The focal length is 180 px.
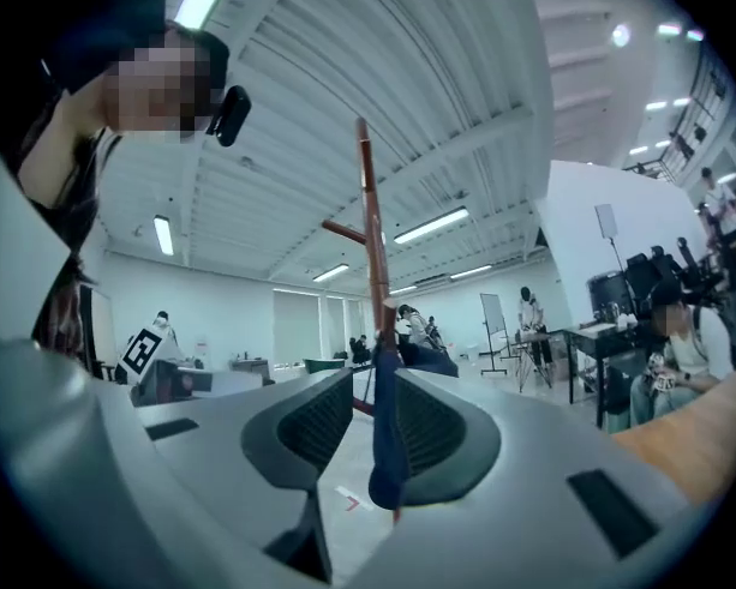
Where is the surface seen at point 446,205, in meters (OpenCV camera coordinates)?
(1.245, -1.410, 2.561)

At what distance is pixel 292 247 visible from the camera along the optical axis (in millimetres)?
3454

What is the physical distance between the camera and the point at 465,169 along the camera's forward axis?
6.044 feet

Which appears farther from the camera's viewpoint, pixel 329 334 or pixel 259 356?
pixel 329 334

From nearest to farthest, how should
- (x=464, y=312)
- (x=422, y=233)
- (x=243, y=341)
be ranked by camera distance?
(x=422, y=233)
(x=243, y=341)
(x=464, y=312)

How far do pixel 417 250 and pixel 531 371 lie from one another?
3597mm

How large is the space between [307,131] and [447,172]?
1.69m

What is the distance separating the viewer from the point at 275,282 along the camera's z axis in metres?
4.54

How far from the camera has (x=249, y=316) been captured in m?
4.02

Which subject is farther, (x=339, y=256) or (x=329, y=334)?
(x=329, y=334)

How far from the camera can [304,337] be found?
4887 mm

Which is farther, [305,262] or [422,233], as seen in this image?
[305,262]

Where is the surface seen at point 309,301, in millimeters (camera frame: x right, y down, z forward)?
(-1727, 218, 5178)

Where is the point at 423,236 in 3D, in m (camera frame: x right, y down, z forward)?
(1.154, -1.200, 3.576)

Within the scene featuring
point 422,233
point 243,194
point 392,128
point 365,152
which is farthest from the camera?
point 422,233

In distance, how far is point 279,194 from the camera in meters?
2.07

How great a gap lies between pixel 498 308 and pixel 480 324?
1.15 m

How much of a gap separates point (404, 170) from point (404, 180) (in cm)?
11.7

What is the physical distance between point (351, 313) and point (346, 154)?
15.374 ft

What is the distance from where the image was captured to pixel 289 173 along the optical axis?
176.6cm

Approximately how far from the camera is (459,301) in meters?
5.59

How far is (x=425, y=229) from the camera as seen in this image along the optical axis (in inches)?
102.57

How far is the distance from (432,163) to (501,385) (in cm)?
365.1
